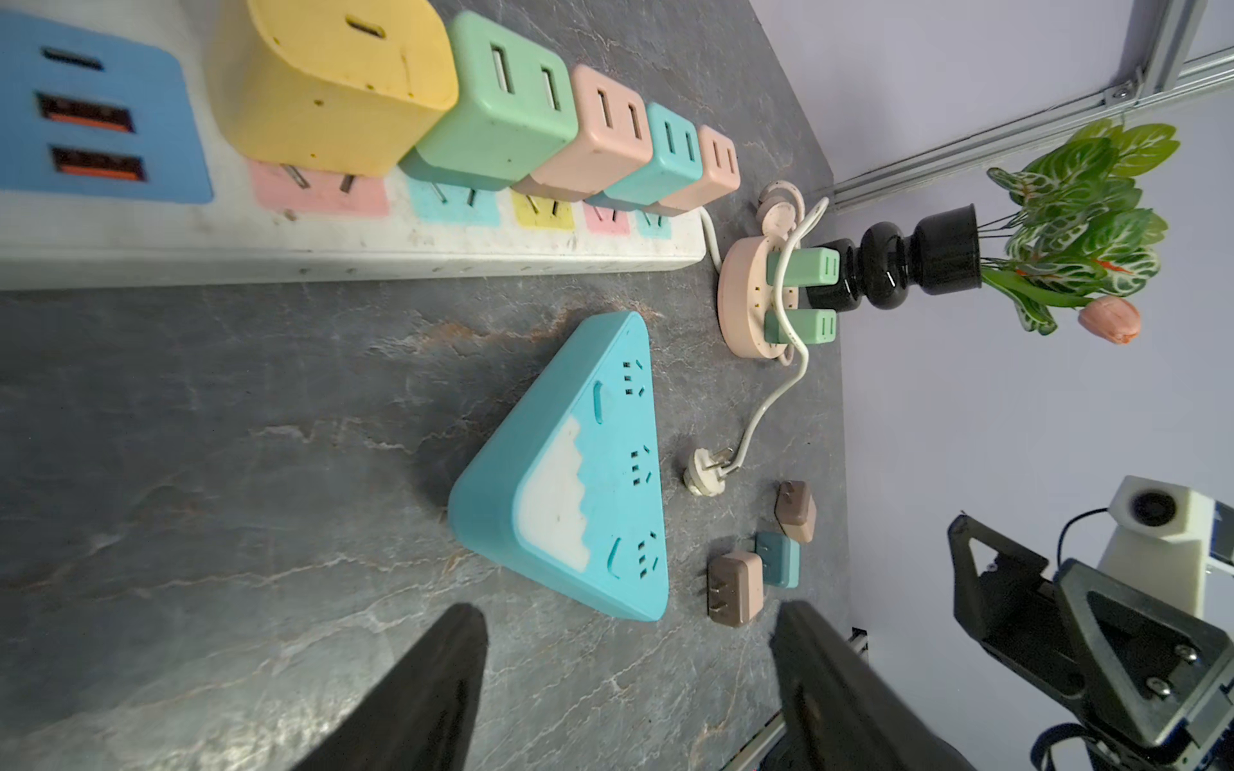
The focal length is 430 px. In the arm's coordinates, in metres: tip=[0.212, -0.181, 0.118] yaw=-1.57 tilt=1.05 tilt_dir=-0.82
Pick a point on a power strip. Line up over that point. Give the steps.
Power strip: pixel (340, 229)
Where the gripper would land: (622, 625)
Error right in the image ≈ -0.038 m
Error up in the image ≈ 0.095 m
Image right, in the arm's axes = (cos(yaw), sin(yaw)) = (cos(-1.57), sin(-1.57)) = (0.001, -1.000)
Image up, in the arm's axes = (-sin(yaw), cos(yaw)) = (1.000, 0.001)
Move = error right × image right + error up × image up = -0.038 × (0.001, -1.000) + 0.095 × (1.000, 0.001) = (0.095, 0.038) m
New position = tip + move = (0.212, -0.181) + (0.095, 0.038) = (0.307, -0.143) m
Length of the move = √(0.095² + 0.038²) = 0.102 m
Already lined up (within 0.02 m)? 0.102 ≥ 0.02, so no
